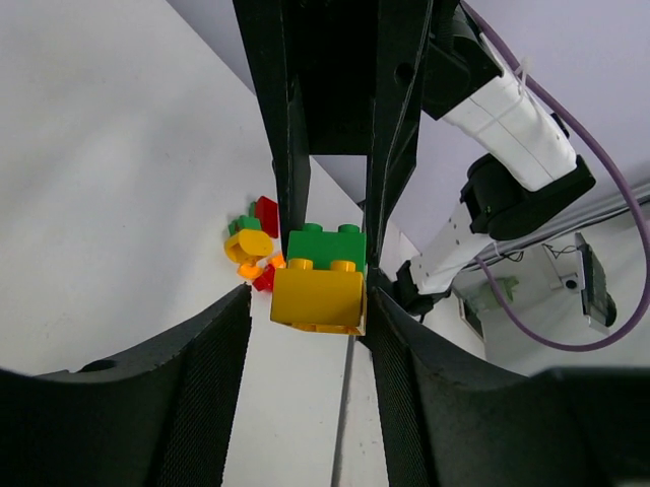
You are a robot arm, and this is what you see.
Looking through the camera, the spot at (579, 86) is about 27.0 inches away.
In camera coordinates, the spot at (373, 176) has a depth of 6.6 inches.
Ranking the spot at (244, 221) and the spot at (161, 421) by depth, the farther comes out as the spot at (244, 221).
